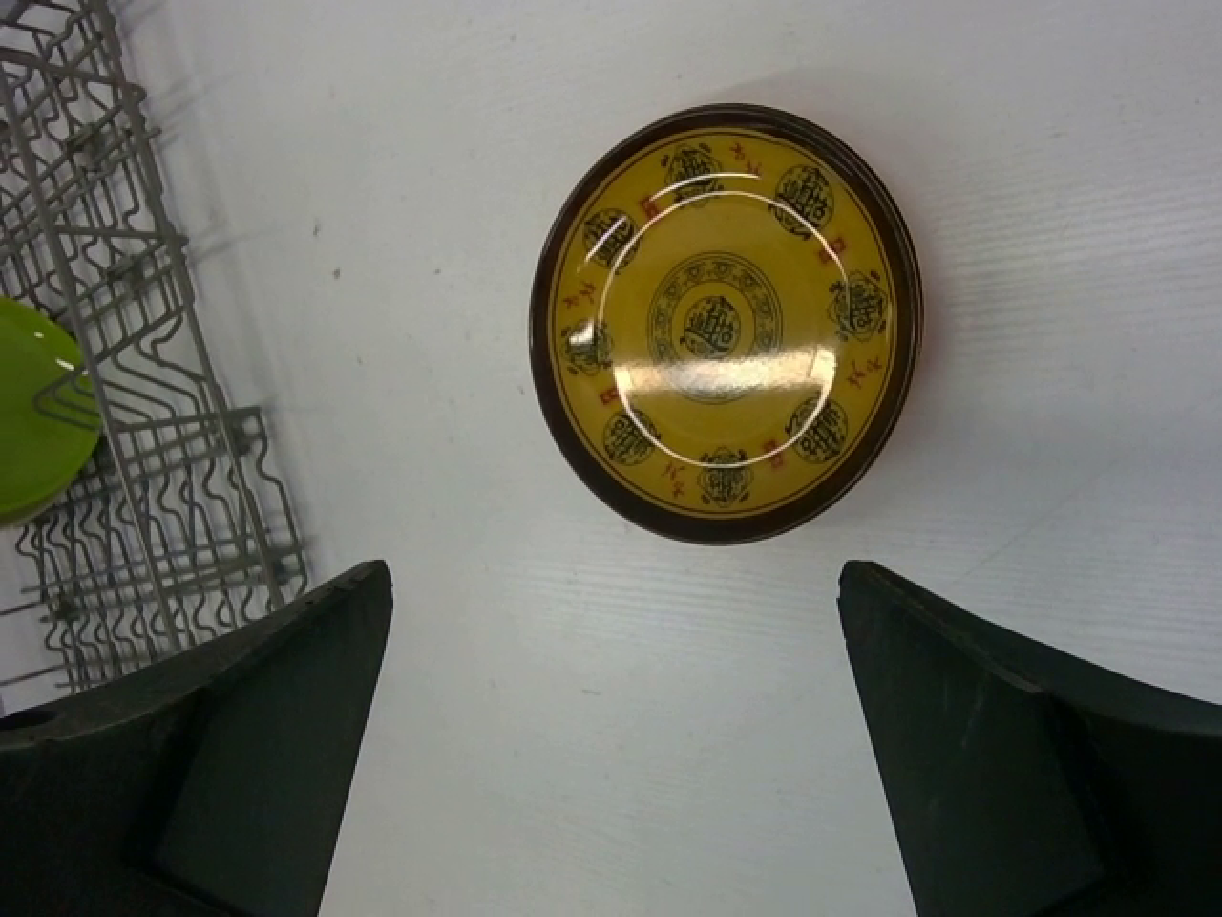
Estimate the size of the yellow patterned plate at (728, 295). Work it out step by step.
Physical span ≈ 15.0 cm
Edges: (726, 106), (726, 541)
Span in pixels = 541 - 106 = 435 px
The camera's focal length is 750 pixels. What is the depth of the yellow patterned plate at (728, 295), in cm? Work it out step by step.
Distance = focal length · physical span / span in pixels = 750 · 15.0 / 435 = 25.9 cm
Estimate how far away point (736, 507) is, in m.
0.273
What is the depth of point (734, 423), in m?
0.272
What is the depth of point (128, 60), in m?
0.445
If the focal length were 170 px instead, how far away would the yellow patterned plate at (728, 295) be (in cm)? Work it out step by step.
Distance = focal length · physical span / span in pixels = 170 · 15.0 / 435 = 5.9 cm
